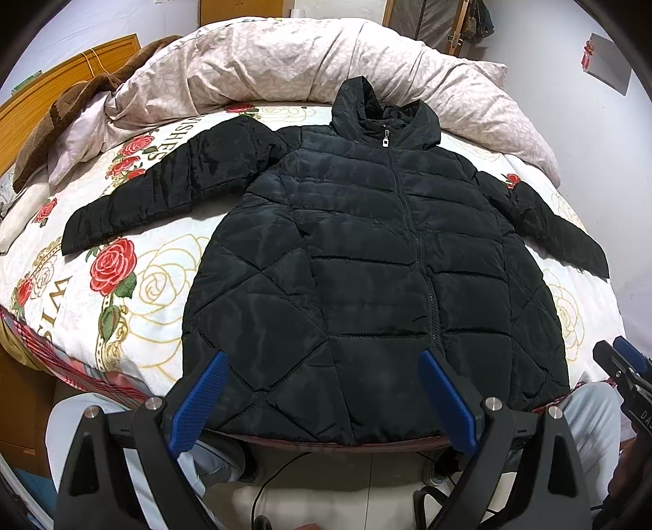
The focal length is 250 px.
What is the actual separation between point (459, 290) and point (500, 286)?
0.079 m

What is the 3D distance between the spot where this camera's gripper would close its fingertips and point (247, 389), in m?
0.096

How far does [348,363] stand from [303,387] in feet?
0.155

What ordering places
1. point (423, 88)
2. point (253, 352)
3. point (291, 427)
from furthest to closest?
point (423, 88) > point (253, 352) > point (291, 427)

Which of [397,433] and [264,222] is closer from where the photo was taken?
[397,433]

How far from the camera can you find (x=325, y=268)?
26.7cm

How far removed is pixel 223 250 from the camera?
258 millimetres

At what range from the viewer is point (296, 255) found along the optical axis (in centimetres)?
26.7

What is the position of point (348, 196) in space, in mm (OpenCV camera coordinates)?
(36, -117, 338)

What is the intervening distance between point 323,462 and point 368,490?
140 mm

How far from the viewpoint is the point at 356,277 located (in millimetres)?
265

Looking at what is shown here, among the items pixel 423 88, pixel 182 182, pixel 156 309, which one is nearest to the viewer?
pixel 156 309

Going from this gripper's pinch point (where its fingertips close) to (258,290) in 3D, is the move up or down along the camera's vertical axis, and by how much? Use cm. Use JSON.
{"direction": "up", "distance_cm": 2.4}

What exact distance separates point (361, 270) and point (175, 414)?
0.231 meters

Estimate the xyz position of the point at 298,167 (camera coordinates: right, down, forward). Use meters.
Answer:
(-0.038, -0.173, 0.358)

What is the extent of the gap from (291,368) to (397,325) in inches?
4.45

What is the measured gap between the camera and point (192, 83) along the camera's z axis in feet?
1.559

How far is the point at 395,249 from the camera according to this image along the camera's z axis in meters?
0.290

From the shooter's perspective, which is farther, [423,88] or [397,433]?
[423,88]

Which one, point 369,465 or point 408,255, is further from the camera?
point 369,465

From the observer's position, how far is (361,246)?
0.287 metres

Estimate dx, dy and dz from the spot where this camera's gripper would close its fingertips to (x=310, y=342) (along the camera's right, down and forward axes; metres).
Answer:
(-0.011, 0.022, 0.092)

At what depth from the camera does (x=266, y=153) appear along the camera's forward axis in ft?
1.139

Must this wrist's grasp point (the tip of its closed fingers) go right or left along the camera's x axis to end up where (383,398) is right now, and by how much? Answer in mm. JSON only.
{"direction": "right", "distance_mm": 55}

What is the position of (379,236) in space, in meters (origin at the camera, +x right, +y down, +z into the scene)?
(0.070, -0.053, 0.298)

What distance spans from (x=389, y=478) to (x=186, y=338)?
0.591 m

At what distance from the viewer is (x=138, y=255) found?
28.6 centimetres
